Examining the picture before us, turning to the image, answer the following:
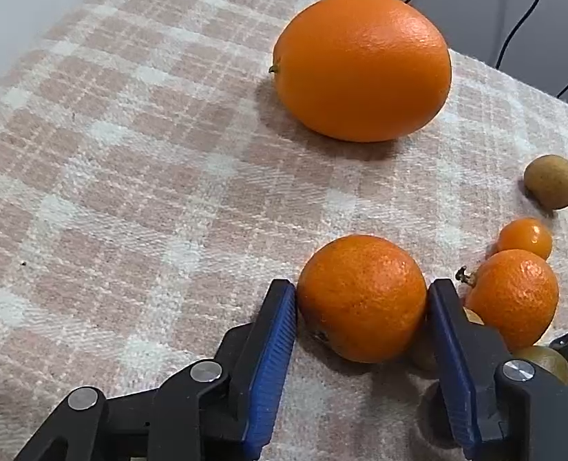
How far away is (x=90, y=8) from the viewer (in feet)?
0.639

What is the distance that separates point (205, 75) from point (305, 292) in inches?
4.70

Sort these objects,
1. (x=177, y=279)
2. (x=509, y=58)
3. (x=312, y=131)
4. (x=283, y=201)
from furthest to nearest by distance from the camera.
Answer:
(x=509, y=58)
(x=312, y=131)
(x=283, y=201)
(x=177, y=279)

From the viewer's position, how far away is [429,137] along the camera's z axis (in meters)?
0.197

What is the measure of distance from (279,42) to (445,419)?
0.152 metres

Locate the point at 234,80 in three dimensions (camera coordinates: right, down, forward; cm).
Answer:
(-2.5, -6.9, 18.9)

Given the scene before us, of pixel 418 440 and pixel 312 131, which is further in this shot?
pixel 312 131

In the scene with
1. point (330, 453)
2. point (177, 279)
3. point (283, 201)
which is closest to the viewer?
point (330, 453)

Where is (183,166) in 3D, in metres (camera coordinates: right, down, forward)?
(-0.039, -0.023, 0.158)

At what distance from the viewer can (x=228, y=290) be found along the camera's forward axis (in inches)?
5.32

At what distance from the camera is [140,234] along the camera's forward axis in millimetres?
139

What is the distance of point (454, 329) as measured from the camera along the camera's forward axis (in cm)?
9.2

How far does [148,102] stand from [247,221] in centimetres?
7.1

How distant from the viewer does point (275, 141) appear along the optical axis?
0.174 metres

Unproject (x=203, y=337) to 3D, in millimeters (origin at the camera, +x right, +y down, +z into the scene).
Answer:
(-25, 32, 125)

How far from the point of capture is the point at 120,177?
0.148 meters

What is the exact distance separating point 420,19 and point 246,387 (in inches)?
5.85

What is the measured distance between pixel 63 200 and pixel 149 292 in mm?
48

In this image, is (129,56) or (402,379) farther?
(129,56)

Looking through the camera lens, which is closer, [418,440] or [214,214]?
[418,440]

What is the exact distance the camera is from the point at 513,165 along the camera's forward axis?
0.654 feet

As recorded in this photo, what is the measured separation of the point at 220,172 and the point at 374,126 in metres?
0.063

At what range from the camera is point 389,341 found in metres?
0.111
